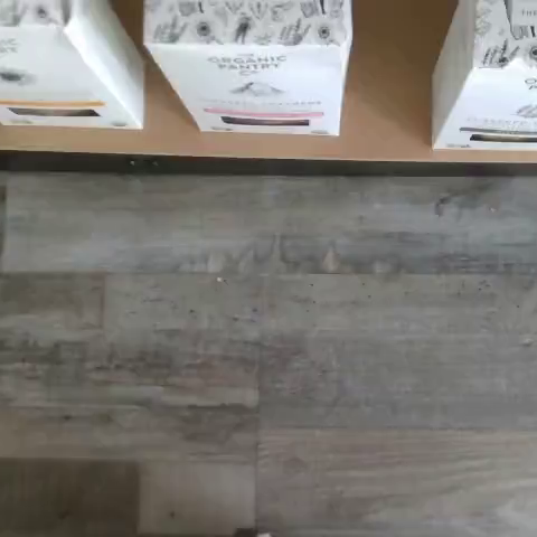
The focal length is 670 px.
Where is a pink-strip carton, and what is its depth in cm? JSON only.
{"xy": [250, 62], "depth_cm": 42.3}
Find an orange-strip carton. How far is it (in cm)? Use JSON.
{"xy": [31, 55], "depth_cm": 44.1}
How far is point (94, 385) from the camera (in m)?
0.633
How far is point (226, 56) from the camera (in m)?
0.415
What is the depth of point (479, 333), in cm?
63.4
